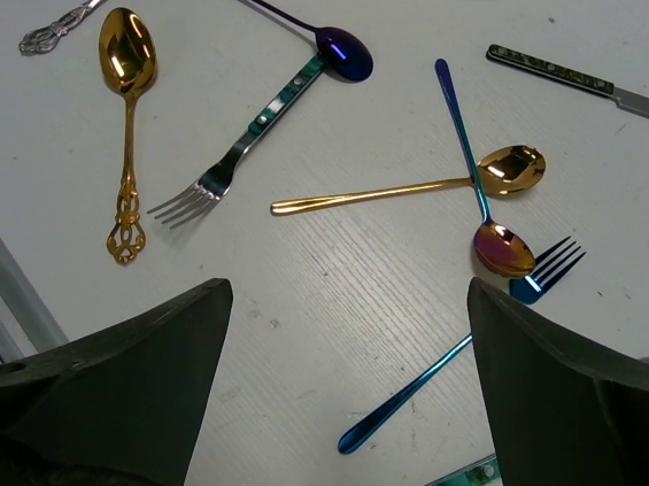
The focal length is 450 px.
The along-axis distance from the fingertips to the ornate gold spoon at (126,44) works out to 25.2 centimeters.
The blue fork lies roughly 20.6 centimeters from the fingertips.
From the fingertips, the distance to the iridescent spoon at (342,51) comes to 28.4 centimeters.
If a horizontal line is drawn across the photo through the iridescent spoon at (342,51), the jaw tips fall below it.
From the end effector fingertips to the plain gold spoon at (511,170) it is 23.0 centimeters.
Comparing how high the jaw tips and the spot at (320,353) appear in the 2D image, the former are higher.
